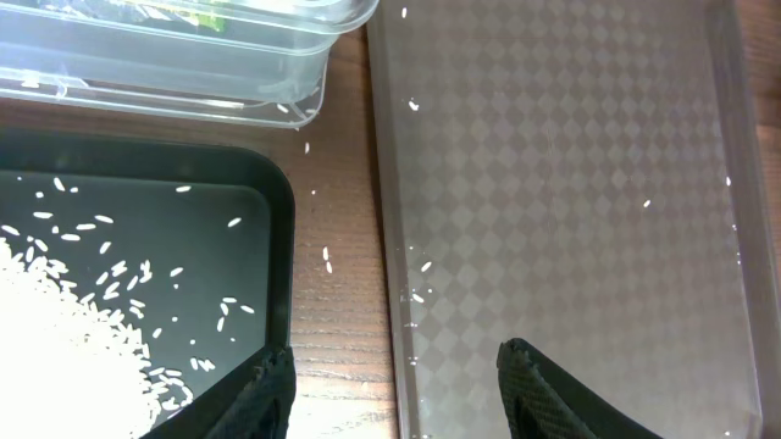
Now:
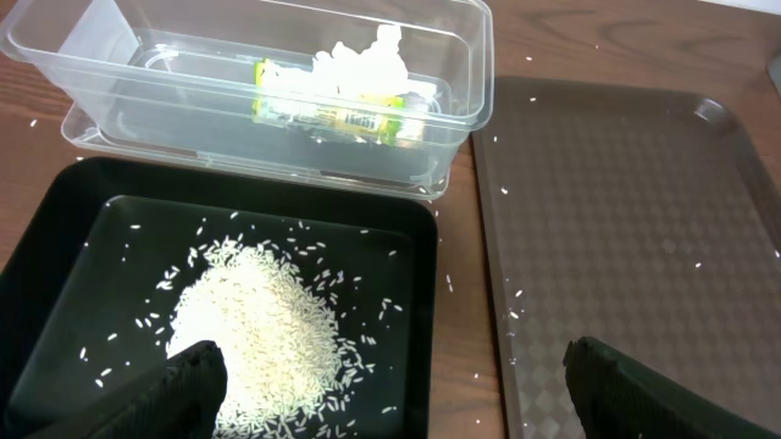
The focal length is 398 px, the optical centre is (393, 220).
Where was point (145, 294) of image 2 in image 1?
out of view
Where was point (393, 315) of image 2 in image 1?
[240, 320]
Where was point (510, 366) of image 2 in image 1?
[410, 367]
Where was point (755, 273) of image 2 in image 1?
[703, 207]
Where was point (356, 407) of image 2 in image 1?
out of view
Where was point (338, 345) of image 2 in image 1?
[152, 381]
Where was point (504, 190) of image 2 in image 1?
[413, 105]
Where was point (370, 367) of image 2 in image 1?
hidden
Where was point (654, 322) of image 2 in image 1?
[588, 282]
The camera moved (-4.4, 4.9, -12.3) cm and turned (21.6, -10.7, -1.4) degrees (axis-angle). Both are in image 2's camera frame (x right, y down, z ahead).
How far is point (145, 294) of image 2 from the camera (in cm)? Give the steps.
Match in image 1: out of view, so can't triangulate
Estimated depth ~ 28.5 cm
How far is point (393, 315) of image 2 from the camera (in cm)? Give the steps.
Match in image 1: (240, 320)
Lens distortion: small
Without the rotation = (240, 320) rotated by (-21.6, 10.7, 1.4) degrees = (297, 490)
Parallax in y = 490 - 315 = 175 px
Pixels from centre = 490 - 220 = 270 px
Depth = (focal length * move down - pixels from centre * move ahead) / parallax = (398 * 4.9 - 270 * (-12.3)) / 175 = (1950.2 - (-3321)) / 175 = 5271.2 / 175 = 30.1 cm
